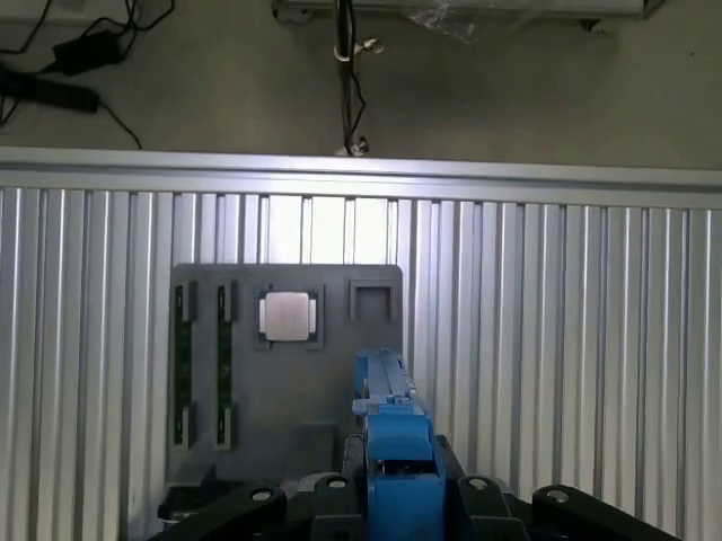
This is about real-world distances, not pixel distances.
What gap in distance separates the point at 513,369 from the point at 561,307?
7.4 cm

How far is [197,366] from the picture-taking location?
39.2 centimetres

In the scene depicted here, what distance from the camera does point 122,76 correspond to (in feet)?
4.057

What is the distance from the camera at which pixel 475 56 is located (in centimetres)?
128.0

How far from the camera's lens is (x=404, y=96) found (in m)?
1.266

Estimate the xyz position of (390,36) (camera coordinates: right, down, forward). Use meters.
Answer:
(0.088, -0.690, 1.272)

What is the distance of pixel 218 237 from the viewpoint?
405 millimetres

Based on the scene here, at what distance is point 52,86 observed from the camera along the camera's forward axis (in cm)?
121.0

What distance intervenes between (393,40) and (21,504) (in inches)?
51.52

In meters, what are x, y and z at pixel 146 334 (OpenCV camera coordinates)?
(-0.194, 0.053, 0.400)

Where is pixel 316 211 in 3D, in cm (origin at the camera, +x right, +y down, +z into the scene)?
(-4.0, -5.9, 40.8)

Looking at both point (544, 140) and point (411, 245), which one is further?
point (544, 140)

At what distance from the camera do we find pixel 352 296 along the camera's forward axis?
390 millimetres

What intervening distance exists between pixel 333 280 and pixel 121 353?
0.203 meters

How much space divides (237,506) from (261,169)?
0.358 meters

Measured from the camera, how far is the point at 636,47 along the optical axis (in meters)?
1.308

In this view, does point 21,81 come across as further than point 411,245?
Yes

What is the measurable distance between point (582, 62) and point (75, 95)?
4.772 feet

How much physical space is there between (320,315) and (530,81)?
1.203 m

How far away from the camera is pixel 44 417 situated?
1.294 feet
